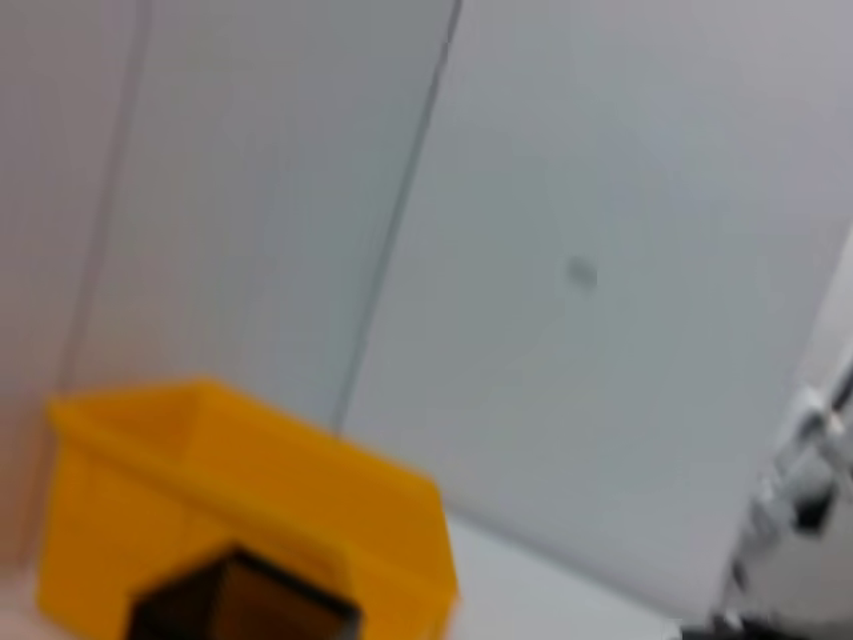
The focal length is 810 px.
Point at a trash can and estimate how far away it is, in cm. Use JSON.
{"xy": [241, 500], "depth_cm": 40.4}
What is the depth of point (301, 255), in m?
0.679
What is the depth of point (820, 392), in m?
2.123
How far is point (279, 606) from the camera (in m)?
0.371
